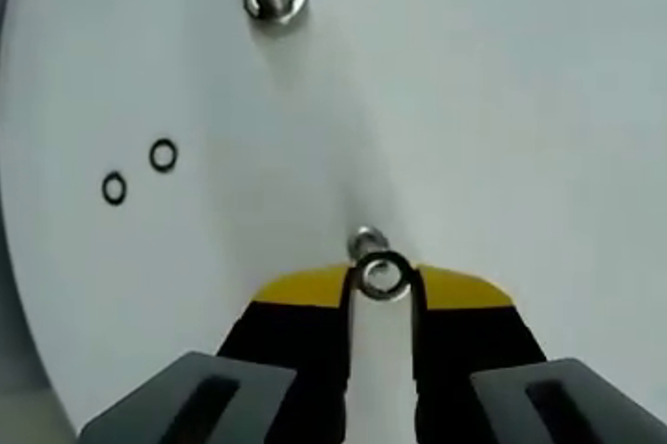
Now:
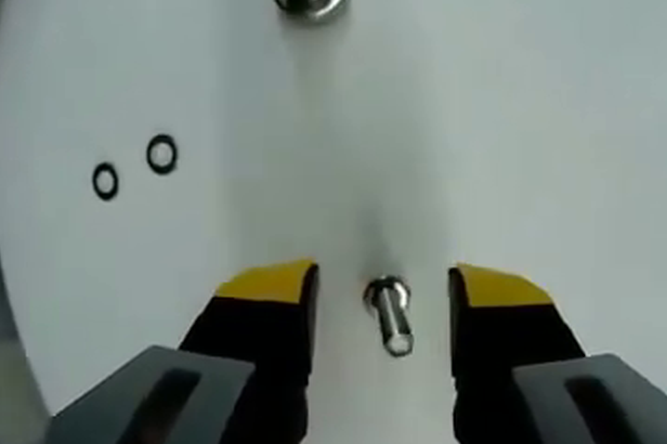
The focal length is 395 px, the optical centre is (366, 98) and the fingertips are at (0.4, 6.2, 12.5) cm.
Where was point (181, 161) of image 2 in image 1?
[180, 160]
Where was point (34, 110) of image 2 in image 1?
[40, 133]
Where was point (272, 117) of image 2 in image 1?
[253, 113]
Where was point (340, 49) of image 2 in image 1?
[306, 50]
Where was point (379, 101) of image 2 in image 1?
[344, 88]
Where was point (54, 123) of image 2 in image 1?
[61, 142]
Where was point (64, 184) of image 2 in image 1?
[76, 195]
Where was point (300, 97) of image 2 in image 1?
[275, 93]
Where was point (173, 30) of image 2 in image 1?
[160, 47]
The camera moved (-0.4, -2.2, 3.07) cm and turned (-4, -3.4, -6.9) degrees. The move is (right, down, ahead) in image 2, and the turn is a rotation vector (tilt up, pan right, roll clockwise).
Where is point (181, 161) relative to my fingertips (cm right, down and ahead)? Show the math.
In image 1: (180, 160)
Lens distortion: large, but it mostly cancels out here
Corrected for the turn = (180, 160) rotated by (4, 3.4, 6.9) degrees = (205, 110)
Parallax in y = 110 − 161 = -51 px
Pixels from centre = 110 − 98 = 12 px
Depth = (focal length × move down − pixels from centre × move ahead) / parallax = (395 × (-2.2) − 12 × 3.07) / (-51) = (-869 − 36.84) / (-51) = -905.84 / (-51) = 17.8 cm
Right of the camera ≈ -9.1 cm
Down from the camera ≈ 3.1 cm
From the fingertips = (right, down, depth) − fingertips = (-9.1, 3.1, 17.8) − (0.4, 6.2, 12.5) = (-9.5, -3.1, 5.3) cm
Is that point where the fingertips would close? no
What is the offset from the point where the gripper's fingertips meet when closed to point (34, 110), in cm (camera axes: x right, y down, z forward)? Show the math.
In image 1: (40, 133)
Lens distortion: large, but it mostly cancels out here
Corrected for the turn = (40, 133) rotated by (4, 3.4, 6.9) degrees = (78, 68)
Parallax in x = 78 − 34 = 44 px
Pixels from centre = 78 − 366 = -288 px
Depth = (focal length × move right − pixels from centre × move ahead) / parallax = (395 × (-0.4) − (-288) × 3.07) / 44 = (-158 − (-884.16)) / 44 = 726.16 / 44 = 16.5 cm
Right of the camera ≈ -18.8 cm
Down from the camera ≈ 0.7 cm
From the fingertips = (right, down, depth) − fingertips = (-18.8, 0.7, 16.5) − (0.4, 6.2, 12.5) = (-19.2, -5.5, 4.0) cm
Is that point where the fingertips would close? no
